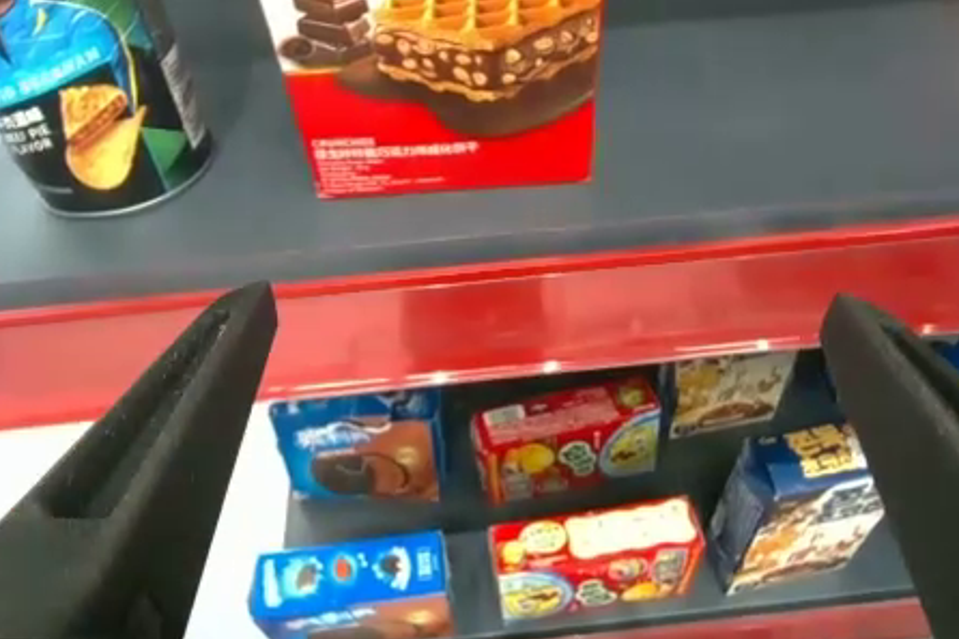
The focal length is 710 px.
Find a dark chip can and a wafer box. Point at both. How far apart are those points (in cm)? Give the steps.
Dark chip can: at (63, 87), depth ≈ 20.7 cm
Wafer box: at (441, 65), depth ≈ 20.7 cm
Gap in the image plane ≈ 11.3 cm
Depth gap = 20.7 − 20.7 = 0.0 cm
Distance = √(gap in the image plane² + depth gap²) = √(11.3² + 0.0²) = 11.3 cm
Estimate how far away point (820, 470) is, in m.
0.445
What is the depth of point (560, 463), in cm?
57.9
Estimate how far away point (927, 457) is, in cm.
9.6
